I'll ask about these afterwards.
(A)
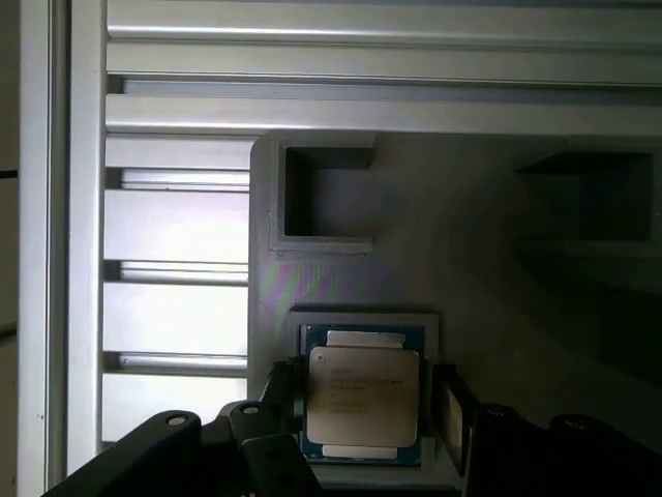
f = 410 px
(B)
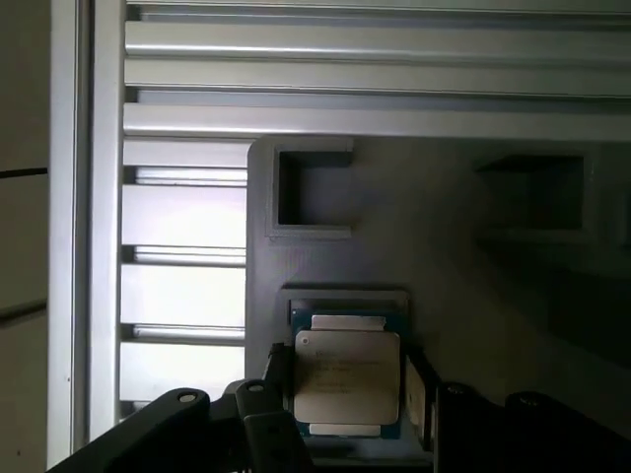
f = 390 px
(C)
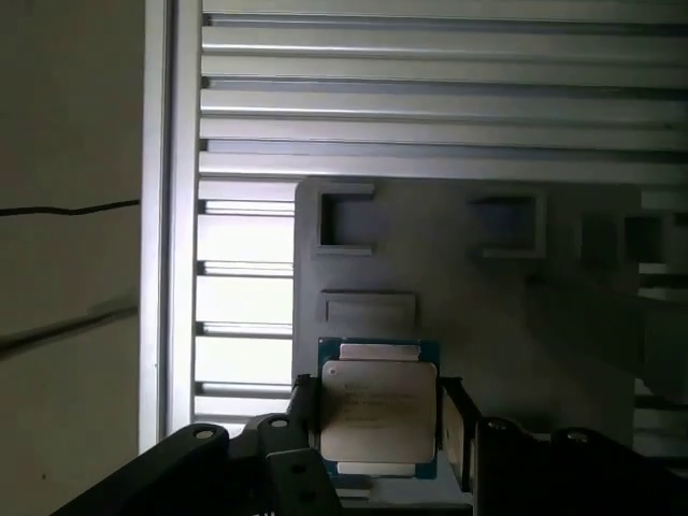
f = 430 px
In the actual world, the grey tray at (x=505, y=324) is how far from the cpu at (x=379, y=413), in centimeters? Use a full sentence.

The real-world distance between the grey tray at (x=505, y=324) and the cpu at (x=379, y=413) is approximately 14.3 cm.

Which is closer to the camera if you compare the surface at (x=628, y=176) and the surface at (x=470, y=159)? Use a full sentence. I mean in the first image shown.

Between the surface at (x=628, y=176) and the surface at (x=470, y=159), the one closer to the camera is the surface at (x=628, y=176).

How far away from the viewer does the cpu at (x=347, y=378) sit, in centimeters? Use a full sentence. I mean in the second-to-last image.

Measured from the camera, the cpu at (x=347, y=378) is 15.5 cm away.

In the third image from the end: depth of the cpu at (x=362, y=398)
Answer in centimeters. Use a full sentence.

From the lens, the cpu at (x=362, y=398) is about 15.4 cm away.

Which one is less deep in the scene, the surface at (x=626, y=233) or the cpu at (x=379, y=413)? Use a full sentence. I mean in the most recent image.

Measured from the camera, the closer of the surface at (x=626, y=233) and the cpu at (x=379, y=413) is the cpu at (x=379, y=413).

